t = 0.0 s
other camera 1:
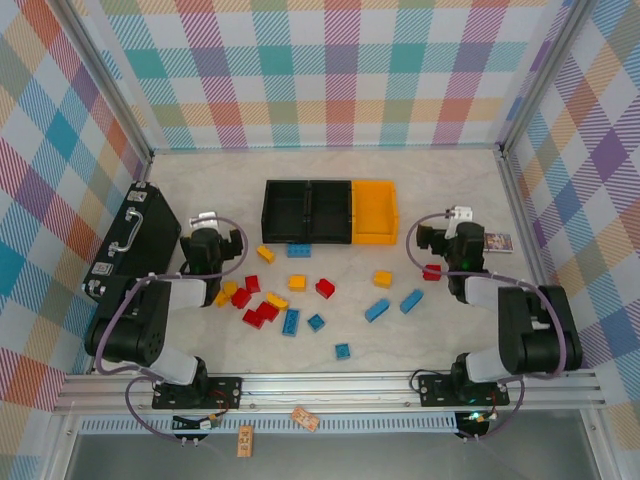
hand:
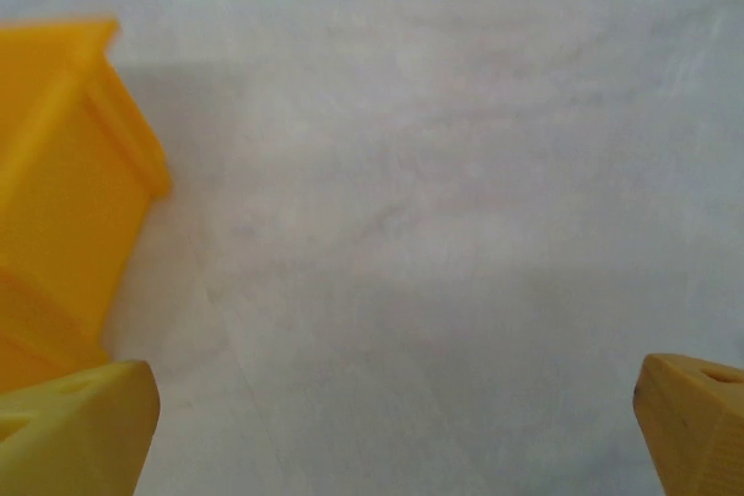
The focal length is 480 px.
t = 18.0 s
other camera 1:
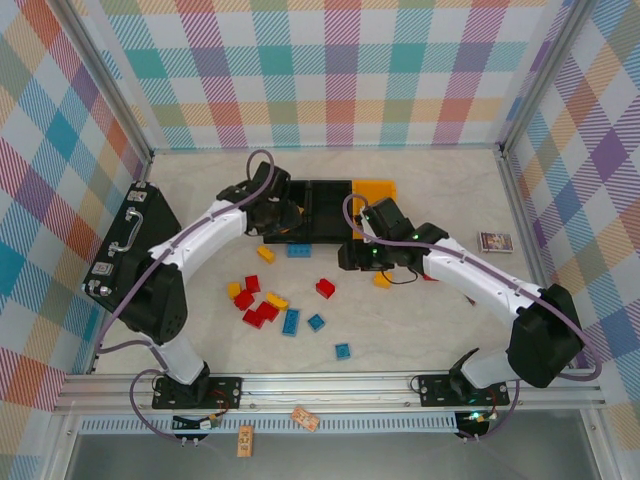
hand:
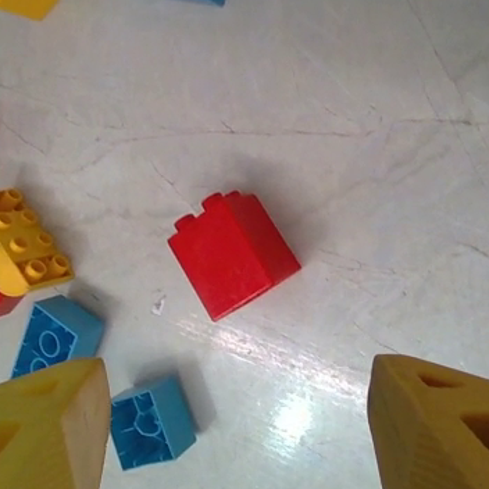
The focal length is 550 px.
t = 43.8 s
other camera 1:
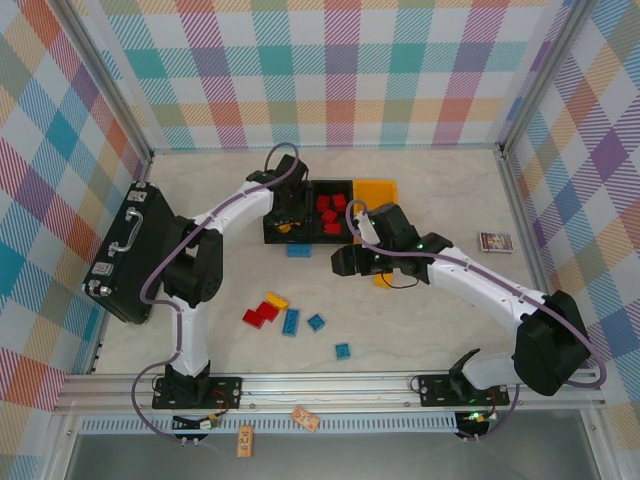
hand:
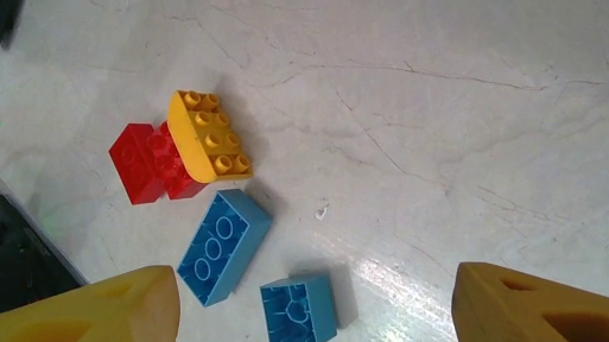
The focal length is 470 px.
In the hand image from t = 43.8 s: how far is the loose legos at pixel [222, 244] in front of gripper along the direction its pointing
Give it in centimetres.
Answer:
14
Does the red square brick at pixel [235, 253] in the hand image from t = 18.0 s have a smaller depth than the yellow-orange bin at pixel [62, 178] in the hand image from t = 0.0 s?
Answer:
No.
